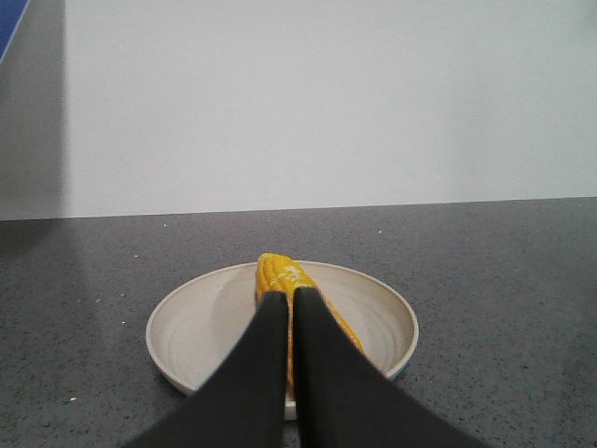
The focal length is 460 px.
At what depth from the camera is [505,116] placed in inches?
27.50

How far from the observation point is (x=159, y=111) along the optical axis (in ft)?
2.11

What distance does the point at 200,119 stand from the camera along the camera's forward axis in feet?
2.14

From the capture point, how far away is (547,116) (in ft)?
2.31

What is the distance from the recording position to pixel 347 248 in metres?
0.54

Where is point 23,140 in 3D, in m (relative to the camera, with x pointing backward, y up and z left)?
(-0.637, 0.082, 0.362)

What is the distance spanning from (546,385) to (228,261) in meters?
0.32

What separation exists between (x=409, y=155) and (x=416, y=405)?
66.6cm

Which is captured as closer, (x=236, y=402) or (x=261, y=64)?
(x=236, y=402)

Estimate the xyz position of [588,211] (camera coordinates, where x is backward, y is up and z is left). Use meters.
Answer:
(-0.676, -0.017, -0.437)

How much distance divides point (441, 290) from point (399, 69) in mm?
352

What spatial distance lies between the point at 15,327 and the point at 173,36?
0.41 m

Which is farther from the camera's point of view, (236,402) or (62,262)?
(62,262)

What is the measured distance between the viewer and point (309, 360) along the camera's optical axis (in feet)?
0.25

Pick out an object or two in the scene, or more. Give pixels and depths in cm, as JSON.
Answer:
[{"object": "beige plate", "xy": [187, 327], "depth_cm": 36.2}, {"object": "cob", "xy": [281, 271], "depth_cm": 36.7}]

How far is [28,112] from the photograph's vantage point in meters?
0.63

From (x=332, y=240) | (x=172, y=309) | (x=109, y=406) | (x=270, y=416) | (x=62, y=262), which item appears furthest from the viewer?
(x=332, y=240)

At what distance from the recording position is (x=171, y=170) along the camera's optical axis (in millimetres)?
670
